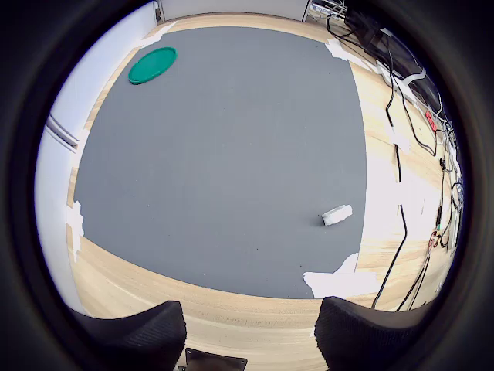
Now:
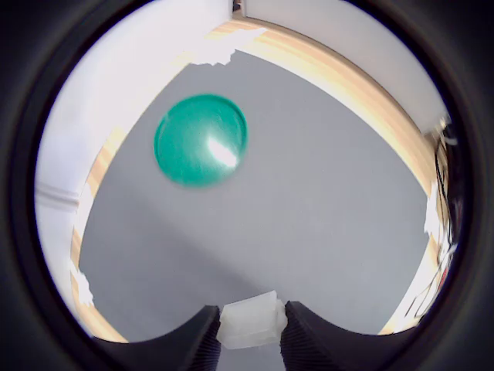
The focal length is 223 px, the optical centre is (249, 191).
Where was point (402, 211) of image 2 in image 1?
[296, 49]
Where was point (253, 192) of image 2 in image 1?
[185, 66]
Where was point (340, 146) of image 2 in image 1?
[230, 38]
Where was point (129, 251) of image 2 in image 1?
[117, 134]
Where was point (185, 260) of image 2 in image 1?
[154, 110]
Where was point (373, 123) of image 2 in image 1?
[252, 25]
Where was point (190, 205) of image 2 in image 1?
[153, 87]
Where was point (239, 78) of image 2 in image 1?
[168, 41]
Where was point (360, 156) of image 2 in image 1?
[244, 37]
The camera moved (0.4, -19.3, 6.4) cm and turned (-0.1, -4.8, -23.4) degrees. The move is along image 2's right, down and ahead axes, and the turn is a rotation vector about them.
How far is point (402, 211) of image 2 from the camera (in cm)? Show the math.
Same point in image 1: (296, 49)
Lens distortion: too large to triangulate
Depth ≈ 17.7 cm
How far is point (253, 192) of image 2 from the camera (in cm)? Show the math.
Same point in image 1: (185, 66)
Lens distortion: too large to triangulate
Depth ≈ 17.9 cm
